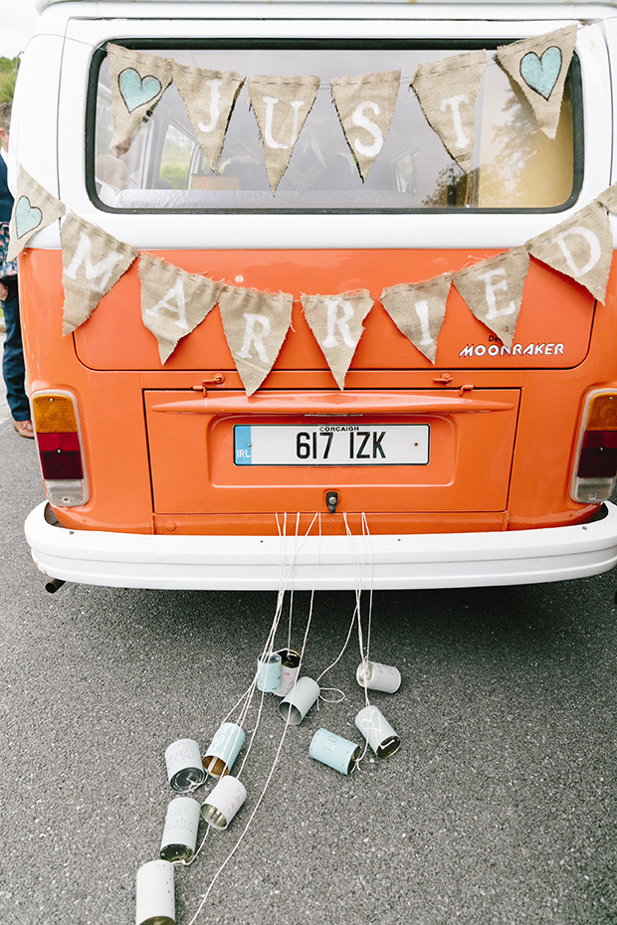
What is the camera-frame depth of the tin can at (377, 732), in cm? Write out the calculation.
Edge pixels: (362, 709), (393, 753)
Real size across the view ≈ 19.8 cm
Size in pixels = √((393 - 362)² + (753 - 709)²) = 54 px
Focal length ≈ 620 px
Depth = focal length × real size / size in pixels = 620 × 19.8 / 54 = 227.3 cm
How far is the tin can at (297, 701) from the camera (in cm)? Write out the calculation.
Edge pixels: (315, 681), (284, 720)
Real size across the view ≈ 19.2 cm
Size in pixels = √((315 - 284)² + (720 - 681)²) = 50 px
Depth = focal length × real size / size in pixels = 620 × 19.2 / 50 = 238.1 cm
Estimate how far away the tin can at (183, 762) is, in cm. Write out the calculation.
Edge pixels: (176, 740), (190, 790)
Real size across the view ≈ 17.7 cm
Size in pixels = √((190 - 176)² + (790 - 740)²) = 52 px
Depth = focal length × real size / size in pixels = 620 × 17.7 / 52 = 211.0 cm
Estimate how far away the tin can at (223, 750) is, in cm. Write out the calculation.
Edge pixels: (236, 724), (210, 775)
Real size across the view ≈ 20.0 cm
Size in pixels = √((236 - 210)² + (775 - 724)²) = 57 px
Depth = focal length × real size / size in pixels = 620 × 20.0 / 57 = 217.5 cm
